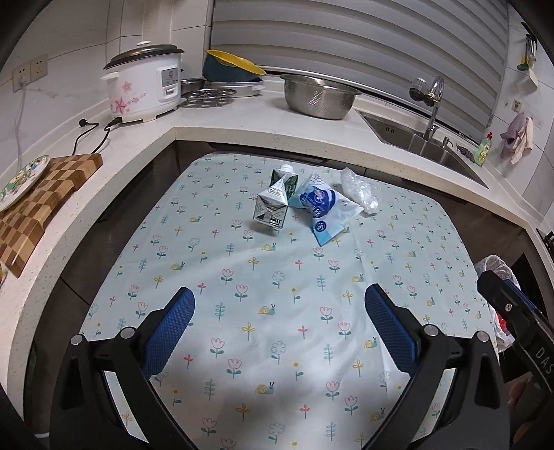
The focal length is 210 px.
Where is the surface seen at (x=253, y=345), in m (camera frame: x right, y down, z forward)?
(-0.026, 0.133, 0.207)

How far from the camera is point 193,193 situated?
38.9 centimetres

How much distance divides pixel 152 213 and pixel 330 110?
0.560m

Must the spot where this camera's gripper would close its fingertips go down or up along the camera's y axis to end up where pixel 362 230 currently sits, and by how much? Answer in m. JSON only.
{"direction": "up", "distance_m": 0.024}

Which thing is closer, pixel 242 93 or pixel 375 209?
pixel 375 209

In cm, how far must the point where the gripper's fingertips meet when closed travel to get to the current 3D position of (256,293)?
13.8

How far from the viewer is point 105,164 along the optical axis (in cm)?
30.9

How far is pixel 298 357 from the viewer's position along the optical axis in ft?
0.662

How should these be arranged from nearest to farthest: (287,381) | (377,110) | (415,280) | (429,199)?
1. (287,381)
2. (415,280)
3. (429,199)
4. (377,110)

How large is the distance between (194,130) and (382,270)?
0.502 meters

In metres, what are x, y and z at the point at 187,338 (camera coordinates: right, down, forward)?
(-0.102, 0.129, 0.201)

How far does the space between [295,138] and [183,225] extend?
306 mm

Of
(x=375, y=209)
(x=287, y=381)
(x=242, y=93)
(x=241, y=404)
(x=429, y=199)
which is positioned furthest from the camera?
(x=242, y=93)

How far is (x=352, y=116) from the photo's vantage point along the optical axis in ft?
2.314

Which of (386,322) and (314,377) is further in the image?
(314,377)

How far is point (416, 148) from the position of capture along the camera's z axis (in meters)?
0.837

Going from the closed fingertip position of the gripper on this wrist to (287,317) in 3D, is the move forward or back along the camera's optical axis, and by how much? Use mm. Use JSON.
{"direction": "forward", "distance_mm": 106}

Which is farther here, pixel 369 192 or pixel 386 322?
pixel 369 192

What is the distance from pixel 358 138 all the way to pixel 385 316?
21.24 inches

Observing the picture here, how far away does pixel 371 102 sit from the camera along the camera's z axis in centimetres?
82.4

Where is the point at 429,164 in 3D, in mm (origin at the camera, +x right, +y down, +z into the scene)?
(450, -180, 499)

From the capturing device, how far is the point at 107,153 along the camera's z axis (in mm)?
341

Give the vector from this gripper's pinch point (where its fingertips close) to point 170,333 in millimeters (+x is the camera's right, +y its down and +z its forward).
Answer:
(-49, 15, -51)

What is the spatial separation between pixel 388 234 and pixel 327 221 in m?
0.130

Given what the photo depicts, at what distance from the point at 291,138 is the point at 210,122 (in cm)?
21.2

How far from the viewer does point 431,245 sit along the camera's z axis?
1.138 ft

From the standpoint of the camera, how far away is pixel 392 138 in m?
0.848
